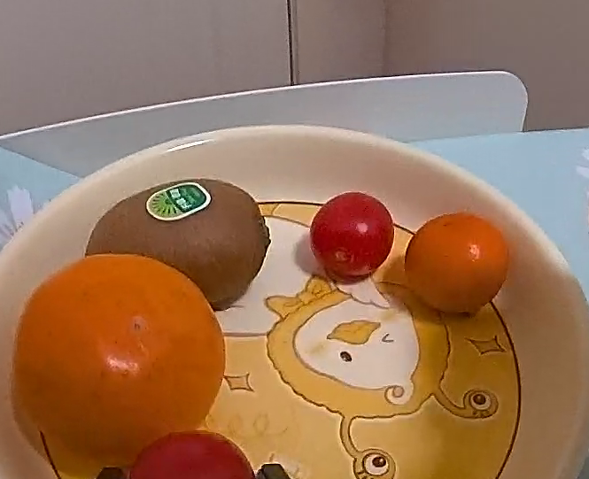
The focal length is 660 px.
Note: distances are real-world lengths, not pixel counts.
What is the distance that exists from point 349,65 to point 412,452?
116.1cm

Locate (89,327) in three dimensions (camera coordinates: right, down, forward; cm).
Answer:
(-5.3, 2.2, 16.3)

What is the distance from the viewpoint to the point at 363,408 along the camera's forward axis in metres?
0.20

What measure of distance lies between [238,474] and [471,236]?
123 mm

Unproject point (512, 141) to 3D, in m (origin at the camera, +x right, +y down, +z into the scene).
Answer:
(0.112, -0.052, 0.325)

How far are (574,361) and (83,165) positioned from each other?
0.694 ft

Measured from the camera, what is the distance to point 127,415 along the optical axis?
16.2 cm

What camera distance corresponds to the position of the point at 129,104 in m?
1.21

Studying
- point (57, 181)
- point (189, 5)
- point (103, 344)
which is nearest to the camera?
point (103, 344)

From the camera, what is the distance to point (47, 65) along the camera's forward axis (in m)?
1.11

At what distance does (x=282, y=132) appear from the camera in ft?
0.89

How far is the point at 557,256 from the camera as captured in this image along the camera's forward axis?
8.42 inches

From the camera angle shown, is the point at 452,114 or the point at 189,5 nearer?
the point at 452,114

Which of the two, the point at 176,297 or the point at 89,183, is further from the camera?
the point at 89,183

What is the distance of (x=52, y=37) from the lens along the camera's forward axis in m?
1.08

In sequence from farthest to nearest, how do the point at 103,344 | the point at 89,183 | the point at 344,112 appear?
the point at 344,112, the point at 89,183, the point at 103,344

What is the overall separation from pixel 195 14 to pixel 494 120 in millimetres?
913

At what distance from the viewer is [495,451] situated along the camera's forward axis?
0.19 metres

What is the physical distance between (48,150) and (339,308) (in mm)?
143

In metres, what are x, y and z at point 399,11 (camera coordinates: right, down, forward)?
(0.201, -0.419, 1.152)

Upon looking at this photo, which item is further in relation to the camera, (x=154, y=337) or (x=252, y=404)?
(x=252, y=404)

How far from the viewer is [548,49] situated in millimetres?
741

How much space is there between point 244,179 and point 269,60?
1005 millimetres
